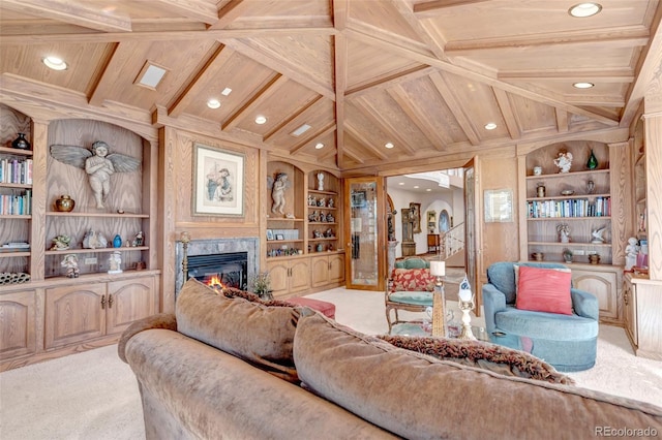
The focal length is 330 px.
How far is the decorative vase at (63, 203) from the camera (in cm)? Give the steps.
Opposite edges: (54, 203), (75, 203)
Physical size ≈ 22.6 cm
Size in the image = 75 - 54 = 21 px
Depth = focal length × physical size / size in the image = 330 × 22.6 / 21 = 355.1 cm
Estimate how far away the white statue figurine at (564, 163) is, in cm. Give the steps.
Opposite edges: (563, 151), (563, 173)
Physical size ≈ 31.5 cm
Size in the image = 173 - 151 = 22 px
Depth = focal length × physical size / size in the image = 330 × 31.5 / 22 = 472.5 cm
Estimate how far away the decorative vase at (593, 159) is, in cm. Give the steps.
Opposite edges: (593, 150), (588, 169)
Physical size ≈ 28.0 cm
Size in the image = √((593 - 588)² + (169 - 150)²) = 20 px
Depth = focal length × physical size / size in the image = 330 × 28.0 / 20 = 462.0 cm
